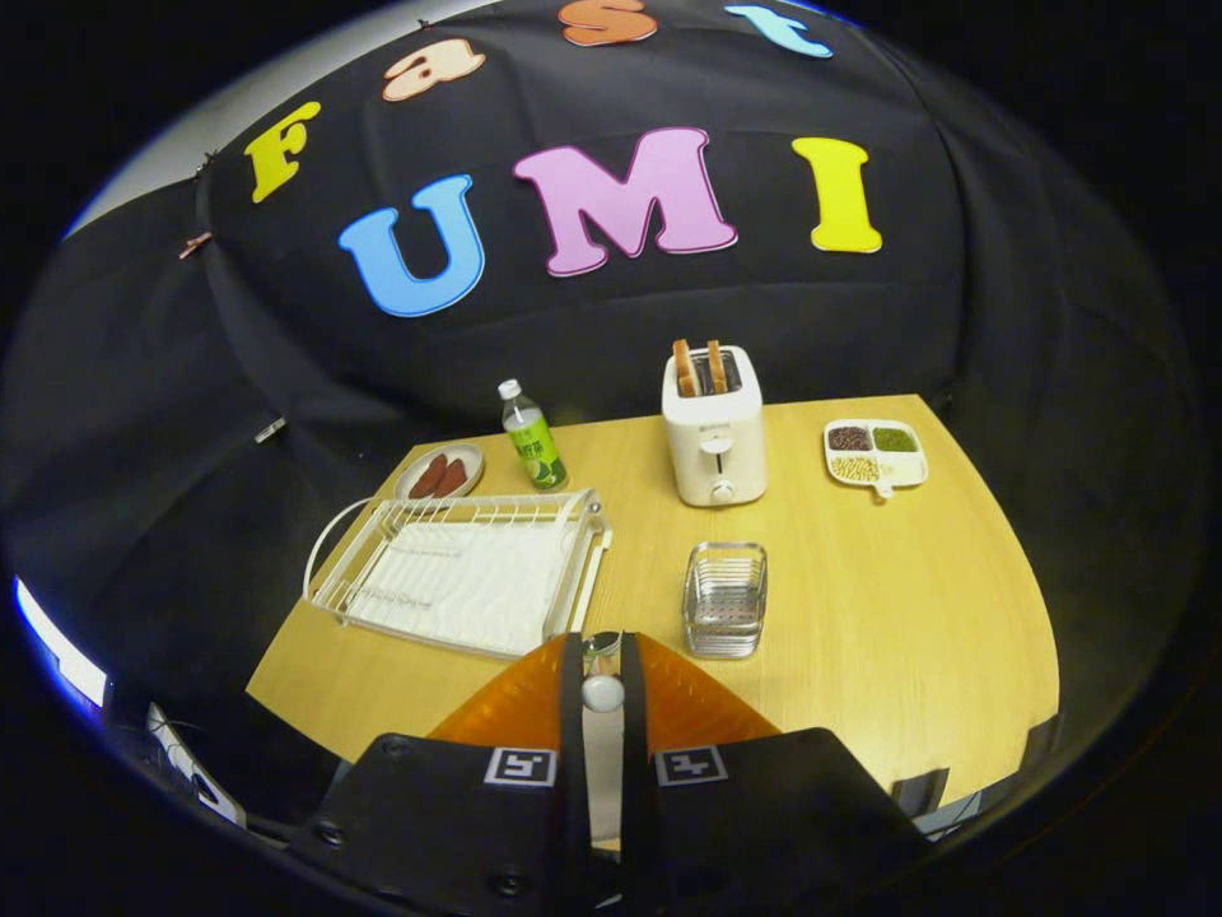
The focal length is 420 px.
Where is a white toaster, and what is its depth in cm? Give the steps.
Location: (712, 422)
Endpoints: (666, 429), (761, 422)
Size in pixels = √((761 − 666)² + (429 − 422)²) = 95 px
Physical size ≈ 11.4 cm
Depth = focal length × physical size ÷ size in pixels = 420 × 11.4 ÷ 95 = 50.4 cm
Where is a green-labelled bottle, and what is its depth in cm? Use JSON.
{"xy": [525, 418], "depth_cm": 59.2}
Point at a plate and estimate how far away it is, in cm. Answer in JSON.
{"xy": [462, 450], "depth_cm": 83.5}
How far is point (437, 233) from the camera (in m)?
0.634
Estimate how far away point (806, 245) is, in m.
0.604
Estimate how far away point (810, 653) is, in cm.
33.4
